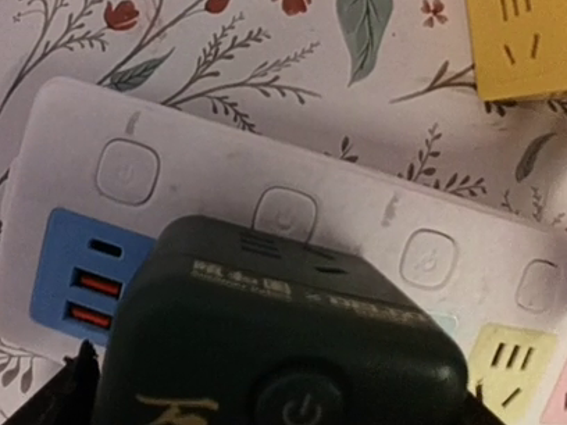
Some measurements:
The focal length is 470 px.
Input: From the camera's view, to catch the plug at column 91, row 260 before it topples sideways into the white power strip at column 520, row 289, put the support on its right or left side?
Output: right
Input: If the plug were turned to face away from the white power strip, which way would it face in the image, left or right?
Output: left
